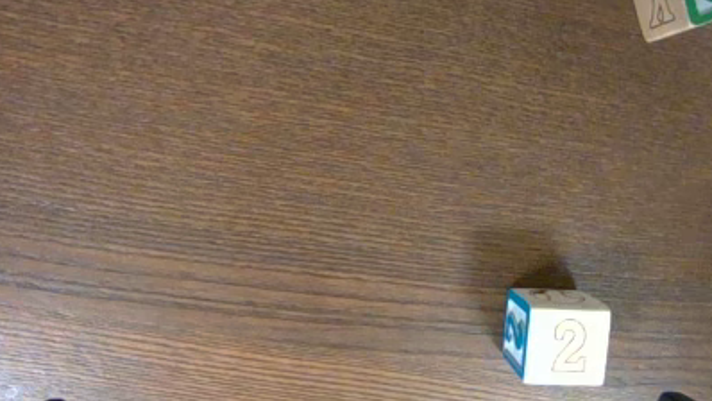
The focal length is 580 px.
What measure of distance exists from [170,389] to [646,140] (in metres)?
0.22

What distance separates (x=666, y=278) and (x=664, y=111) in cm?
6.9

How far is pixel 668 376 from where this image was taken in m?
0.24

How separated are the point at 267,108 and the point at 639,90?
14.8cm

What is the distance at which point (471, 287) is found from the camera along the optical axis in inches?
9.31

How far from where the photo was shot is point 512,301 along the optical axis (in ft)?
0.74

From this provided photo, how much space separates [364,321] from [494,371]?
0.195 ft

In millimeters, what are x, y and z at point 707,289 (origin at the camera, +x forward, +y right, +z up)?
(239, 149, -37)

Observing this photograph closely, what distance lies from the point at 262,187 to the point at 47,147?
3.31 inches

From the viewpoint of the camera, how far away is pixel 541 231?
0.772 feet

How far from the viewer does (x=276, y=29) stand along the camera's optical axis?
226mm

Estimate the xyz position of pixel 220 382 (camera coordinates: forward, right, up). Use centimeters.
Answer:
(23.7, -5.5, -7.5)

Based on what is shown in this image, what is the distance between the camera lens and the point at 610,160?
0.767ft

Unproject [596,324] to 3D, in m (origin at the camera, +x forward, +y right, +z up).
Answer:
(0.208, 0.088, -0.045)

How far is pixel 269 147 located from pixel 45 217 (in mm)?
92

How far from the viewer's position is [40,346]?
23.4 centimetres

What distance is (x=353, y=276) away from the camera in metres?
0.23

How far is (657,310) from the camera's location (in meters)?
0.24
